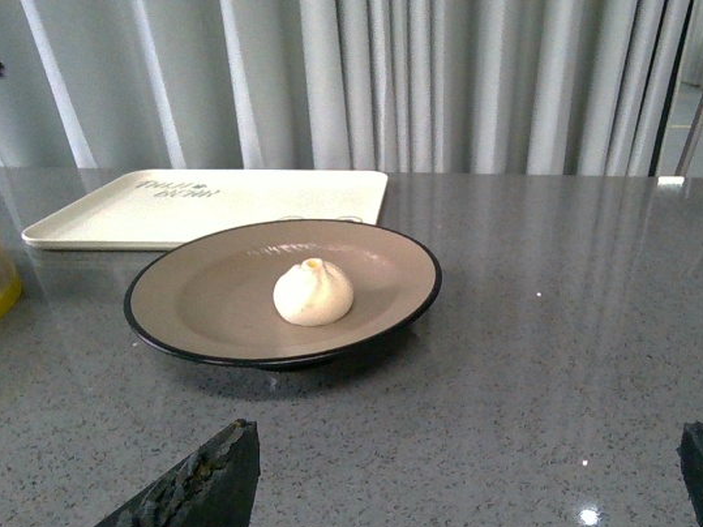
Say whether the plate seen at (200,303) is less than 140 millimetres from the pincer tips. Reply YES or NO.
NO
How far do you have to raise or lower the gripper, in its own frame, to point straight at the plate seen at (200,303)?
down by 111 millimetres
